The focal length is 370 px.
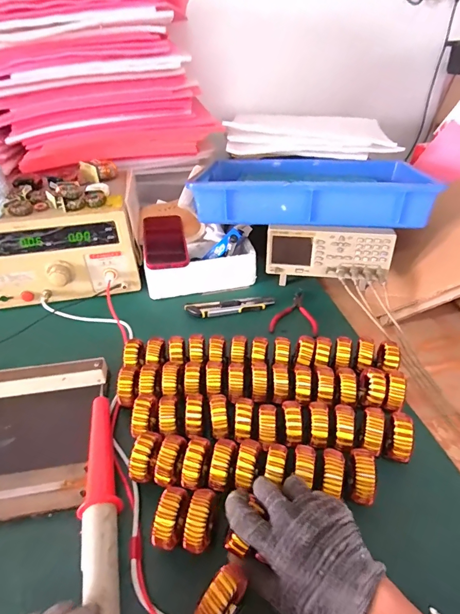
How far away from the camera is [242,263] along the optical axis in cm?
69.9

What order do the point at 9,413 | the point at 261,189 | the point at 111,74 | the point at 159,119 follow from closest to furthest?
the point at 9,413, the point at 261,189, the point at 111,74, the point at 159,119

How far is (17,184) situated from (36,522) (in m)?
0.57

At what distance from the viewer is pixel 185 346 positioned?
20.56 inches

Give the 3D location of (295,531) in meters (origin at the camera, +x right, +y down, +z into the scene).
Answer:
(0.052, 0.178, 0.291)

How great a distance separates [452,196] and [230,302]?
45.5 cm

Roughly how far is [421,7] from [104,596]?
54.38 inches

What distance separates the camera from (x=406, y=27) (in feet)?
3.32

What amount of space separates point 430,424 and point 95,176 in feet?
2.32

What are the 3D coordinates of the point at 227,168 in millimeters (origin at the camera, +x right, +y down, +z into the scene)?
(-6, -312, 827)

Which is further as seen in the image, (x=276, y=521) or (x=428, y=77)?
(x=428, y=77)

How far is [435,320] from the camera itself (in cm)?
62.6

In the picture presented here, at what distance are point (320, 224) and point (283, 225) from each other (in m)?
0.06

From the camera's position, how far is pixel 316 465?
1.242 feet

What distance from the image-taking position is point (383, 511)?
380mm

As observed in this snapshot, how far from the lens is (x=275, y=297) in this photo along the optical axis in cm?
68.0

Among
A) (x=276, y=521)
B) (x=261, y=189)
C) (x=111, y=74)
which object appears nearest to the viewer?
(x=276, y=521)

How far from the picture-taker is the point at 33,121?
0.76 metres

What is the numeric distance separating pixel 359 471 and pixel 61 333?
487 mm

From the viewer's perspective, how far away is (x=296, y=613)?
0.29 m

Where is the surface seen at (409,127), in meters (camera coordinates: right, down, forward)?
(0.575, -0.575, 1.174)

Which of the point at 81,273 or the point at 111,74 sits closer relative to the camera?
the point at 81,273

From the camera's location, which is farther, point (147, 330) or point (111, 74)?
point (111, 74)
